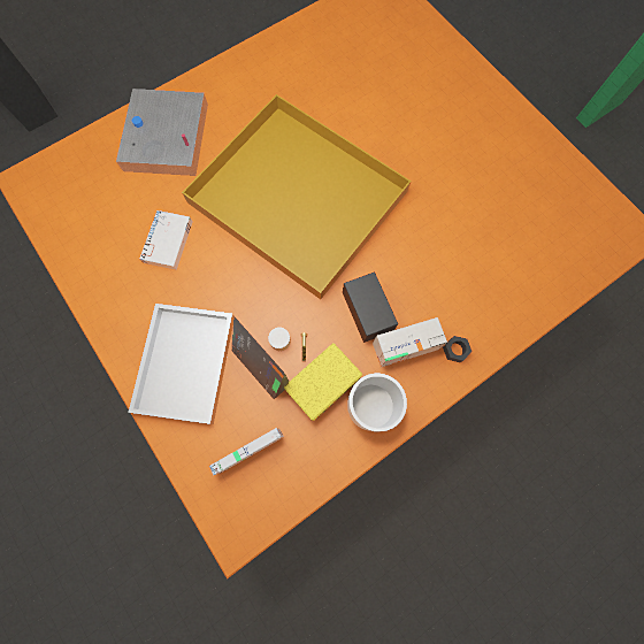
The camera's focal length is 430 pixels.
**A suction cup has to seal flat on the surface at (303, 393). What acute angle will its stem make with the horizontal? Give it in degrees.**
About 90 deg

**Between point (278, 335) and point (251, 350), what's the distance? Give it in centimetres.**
About 6 cm

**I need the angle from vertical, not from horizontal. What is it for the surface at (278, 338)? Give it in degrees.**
About 90 deg

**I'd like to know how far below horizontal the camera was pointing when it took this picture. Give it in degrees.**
About 75 deg

